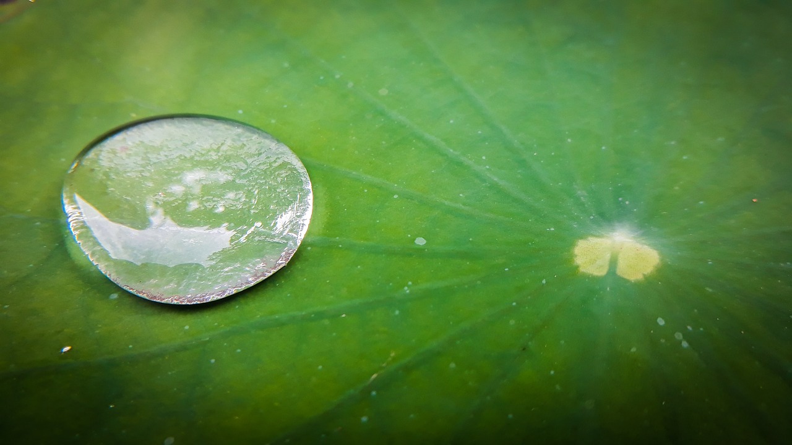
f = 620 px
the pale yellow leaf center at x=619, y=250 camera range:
78 mm
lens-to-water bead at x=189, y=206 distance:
80 mm
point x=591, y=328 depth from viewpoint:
75 mm
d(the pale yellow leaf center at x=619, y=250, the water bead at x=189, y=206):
55 mm
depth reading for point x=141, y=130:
87 mm
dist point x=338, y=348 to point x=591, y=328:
30 mm
